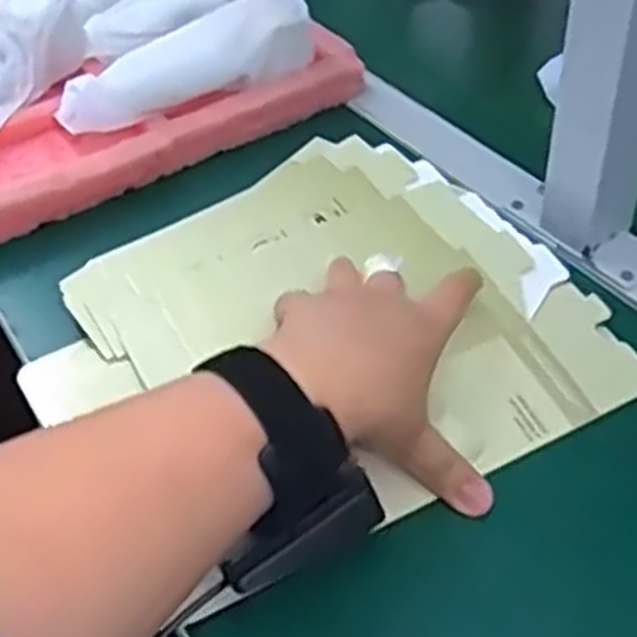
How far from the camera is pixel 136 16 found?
2.264 ft

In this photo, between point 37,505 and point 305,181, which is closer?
point 37,505

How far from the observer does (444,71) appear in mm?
1023

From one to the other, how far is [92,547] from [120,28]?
1.613 ft

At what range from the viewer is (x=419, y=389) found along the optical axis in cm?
41.4

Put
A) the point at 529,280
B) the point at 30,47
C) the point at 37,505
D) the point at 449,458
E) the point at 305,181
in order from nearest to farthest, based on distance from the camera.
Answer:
1. the point at 37,505
2. the point at 449,458
3. the point at 529,280
4. the point at 305,181
5. the point at 30,47

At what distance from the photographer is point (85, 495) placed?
304 mm

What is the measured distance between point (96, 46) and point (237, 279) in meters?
0.270

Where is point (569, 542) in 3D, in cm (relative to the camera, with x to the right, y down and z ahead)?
(11.5, 10.3, 44.1)

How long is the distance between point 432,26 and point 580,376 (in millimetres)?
616

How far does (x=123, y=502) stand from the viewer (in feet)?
1.013

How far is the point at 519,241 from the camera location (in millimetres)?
531

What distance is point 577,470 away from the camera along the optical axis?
1.491 ft

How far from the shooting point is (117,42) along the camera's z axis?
0.684m

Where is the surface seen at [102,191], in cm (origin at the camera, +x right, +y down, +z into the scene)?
(-14.5, -8.5, 60.0)

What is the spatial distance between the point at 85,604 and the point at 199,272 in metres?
0.253

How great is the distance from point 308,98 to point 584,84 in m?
0.233

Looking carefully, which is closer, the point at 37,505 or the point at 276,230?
the point at 37,505

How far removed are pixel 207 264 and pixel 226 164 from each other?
13.7cm

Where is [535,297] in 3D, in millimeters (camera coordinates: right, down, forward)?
(118, -12, 509)

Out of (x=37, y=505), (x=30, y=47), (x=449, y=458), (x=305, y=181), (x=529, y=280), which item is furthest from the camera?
(x=30, y=47)

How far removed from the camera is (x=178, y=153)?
62.0 cm

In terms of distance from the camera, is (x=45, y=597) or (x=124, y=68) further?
(x=124, y=68)
